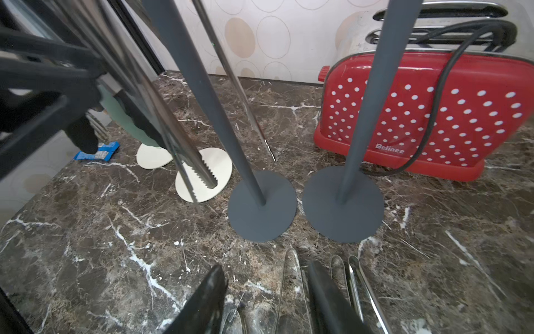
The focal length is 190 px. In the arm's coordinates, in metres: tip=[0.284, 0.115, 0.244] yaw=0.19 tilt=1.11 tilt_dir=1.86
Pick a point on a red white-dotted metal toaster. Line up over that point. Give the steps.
Red white-dotted metal toaster: at (486, 103)
Going straight down, the gripper lands at: (296, 300)
Gap right in the image: about 0.247 m
Gap up in the image: about 0.170 m
Image right, in the arm's axes = (cos(yaw), sin(yaw)) = (cos(0.19), sin(0.19)) = (0.982, 0.189)
Image up, in the arm's axes = (-sin(yaw), cos(yaw)) = (-0.189, 0.982)
Move = gap right * image right + gap up * image up = 0.247 * (0.982, 0.189) + 0.170 * (-0.189, 0.982) = (0.210, 0.214) m
New position = tip + move = (0.284, 0.115) + (0.210, 0.214) = (0.494, 0.329) m
Length of the move = sqrt(0.210^2 + 0.214^2) = 0.300 m
Lined up before moving (within 0.02 m)? 0.300 >= 0.02, so no
